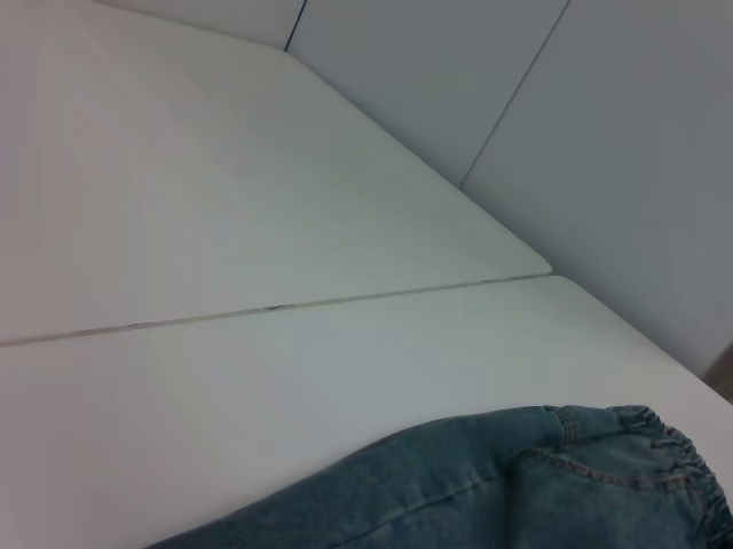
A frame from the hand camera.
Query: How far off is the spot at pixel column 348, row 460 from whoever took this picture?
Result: That's 15.3 inches.
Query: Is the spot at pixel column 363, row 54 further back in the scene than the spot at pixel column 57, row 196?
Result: Yes
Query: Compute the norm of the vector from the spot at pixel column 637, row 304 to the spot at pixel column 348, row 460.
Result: Close to 20.9 inches.
